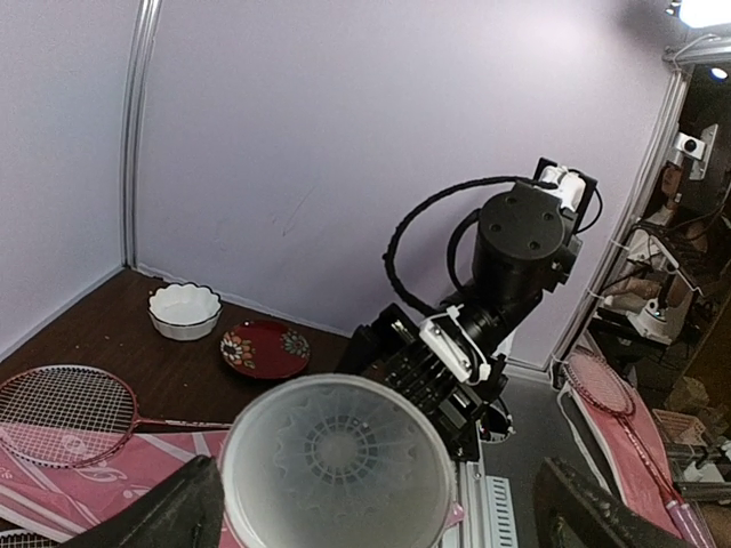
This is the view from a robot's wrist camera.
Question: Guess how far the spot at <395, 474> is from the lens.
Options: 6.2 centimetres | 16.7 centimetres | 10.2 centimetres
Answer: 10.2 centimetres

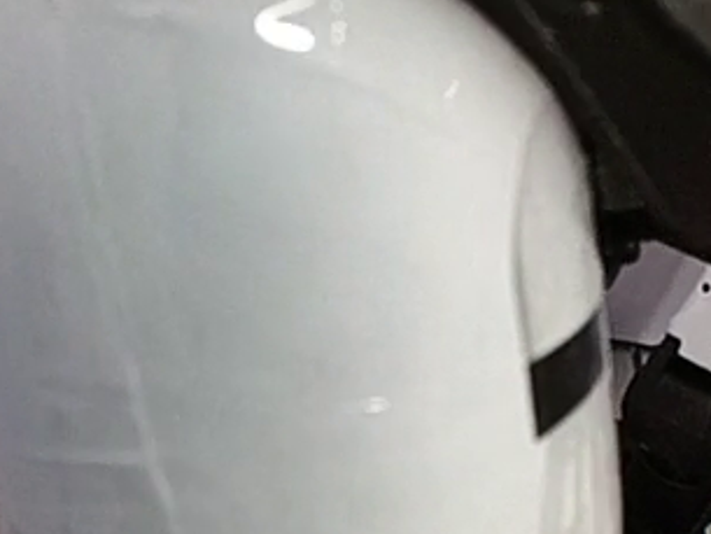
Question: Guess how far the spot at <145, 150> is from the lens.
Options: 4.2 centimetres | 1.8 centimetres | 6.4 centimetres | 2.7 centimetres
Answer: 4.2 centimetres

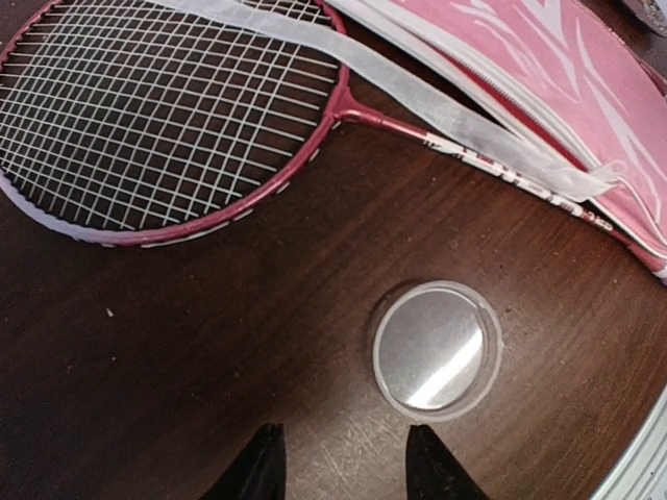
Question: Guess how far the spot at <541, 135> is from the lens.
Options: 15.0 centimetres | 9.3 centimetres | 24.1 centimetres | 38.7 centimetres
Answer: 15.0 centimetres

